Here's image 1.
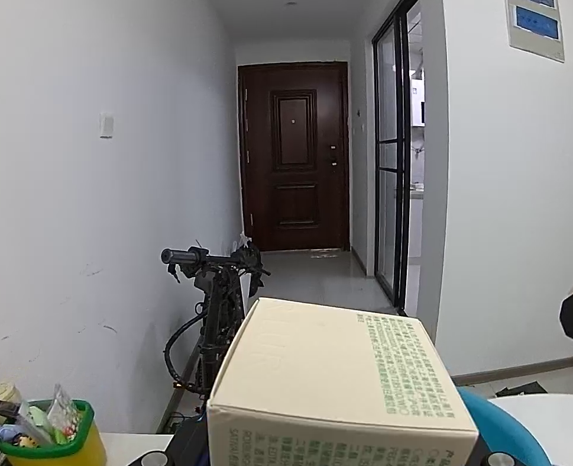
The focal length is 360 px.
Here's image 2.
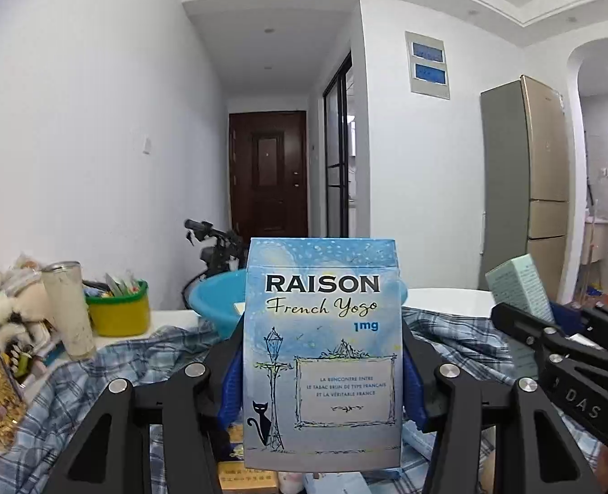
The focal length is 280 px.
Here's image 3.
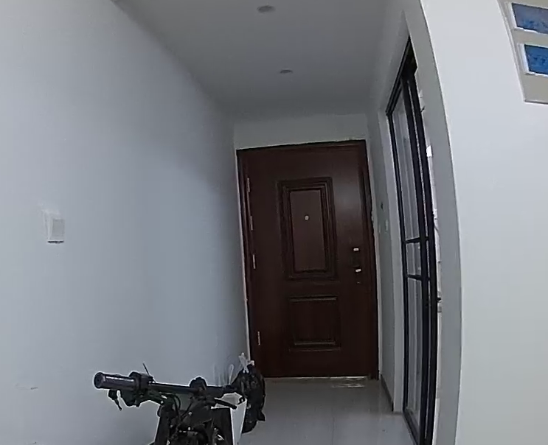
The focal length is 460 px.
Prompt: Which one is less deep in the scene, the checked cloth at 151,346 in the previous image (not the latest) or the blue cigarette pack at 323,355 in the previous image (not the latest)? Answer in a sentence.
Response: Looking at the checked cloth at 151,346 in the previous image (not the latest) and the blue cigarette pack at 323,355 in the previous image (not the latest), the camera sits closer to the blue cigarette pack.

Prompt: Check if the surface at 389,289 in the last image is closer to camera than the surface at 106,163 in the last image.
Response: no

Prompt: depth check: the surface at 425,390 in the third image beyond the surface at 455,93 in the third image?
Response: yes

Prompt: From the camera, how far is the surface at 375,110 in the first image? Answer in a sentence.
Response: The surface at 375,110 in the first image lies at roughly 298 cm from the camera.

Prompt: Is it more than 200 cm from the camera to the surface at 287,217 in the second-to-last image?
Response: yes

